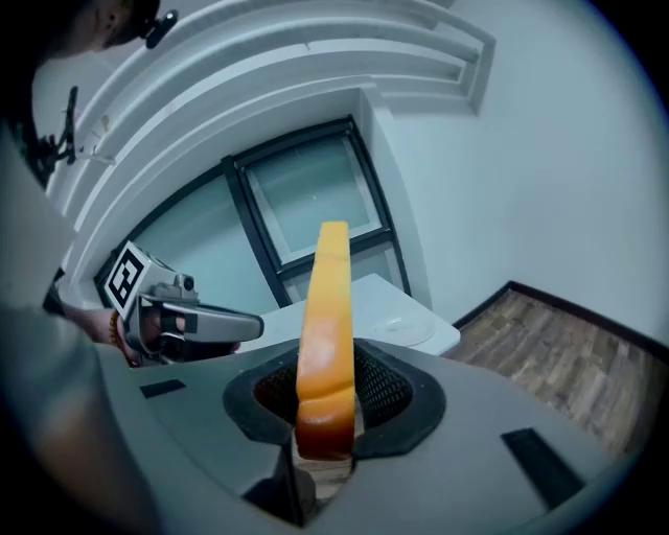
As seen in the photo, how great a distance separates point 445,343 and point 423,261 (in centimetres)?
64.5

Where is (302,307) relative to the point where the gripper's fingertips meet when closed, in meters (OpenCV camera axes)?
(-0.160, 0.161, 0.650)

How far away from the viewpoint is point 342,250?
10.5 centimetres

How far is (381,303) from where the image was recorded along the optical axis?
0.563 metres

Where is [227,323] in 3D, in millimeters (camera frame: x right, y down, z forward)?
(-107, 58, 132)

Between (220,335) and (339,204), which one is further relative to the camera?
(339,204)

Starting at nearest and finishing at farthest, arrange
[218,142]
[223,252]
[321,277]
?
[321,277] → [218,142] → [223,252]

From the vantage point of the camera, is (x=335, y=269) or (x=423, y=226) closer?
(x=335, y=269)

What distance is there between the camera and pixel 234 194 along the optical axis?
87.7 centimetres

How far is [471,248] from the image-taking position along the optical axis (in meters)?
0.897

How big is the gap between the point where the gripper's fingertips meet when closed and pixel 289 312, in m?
0.708

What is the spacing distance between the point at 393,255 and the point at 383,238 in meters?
0.184

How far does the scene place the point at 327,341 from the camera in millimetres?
72

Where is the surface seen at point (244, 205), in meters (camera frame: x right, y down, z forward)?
(-0.595, -0.382, 0.901)

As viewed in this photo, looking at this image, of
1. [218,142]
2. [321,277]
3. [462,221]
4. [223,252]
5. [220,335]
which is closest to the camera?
[321,277]

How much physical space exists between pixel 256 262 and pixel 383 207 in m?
0.973

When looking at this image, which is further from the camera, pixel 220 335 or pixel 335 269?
pixel 220 335

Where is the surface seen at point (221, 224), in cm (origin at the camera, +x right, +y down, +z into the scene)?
(-82.7, -29.0, 97.0)

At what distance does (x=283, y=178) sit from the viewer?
97.0 cm

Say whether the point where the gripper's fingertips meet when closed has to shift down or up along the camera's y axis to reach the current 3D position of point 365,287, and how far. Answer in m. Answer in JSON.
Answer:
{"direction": "down", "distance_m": 0.058}

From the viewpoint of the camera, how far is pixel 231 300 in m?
1.086

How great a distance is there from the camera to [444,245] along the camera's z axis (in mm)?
851

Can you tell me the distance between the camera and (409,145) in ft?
2.343

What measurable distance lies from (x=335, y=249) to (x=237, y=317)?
0.400 ft

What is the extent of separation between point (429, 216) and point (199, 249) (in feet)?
5.192

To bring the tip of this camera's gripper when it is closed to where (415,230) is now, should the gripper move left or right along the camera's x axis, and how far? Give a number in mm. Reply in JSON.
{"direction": "right", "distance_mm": 453}

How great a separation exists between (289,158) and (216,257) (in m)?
0.882
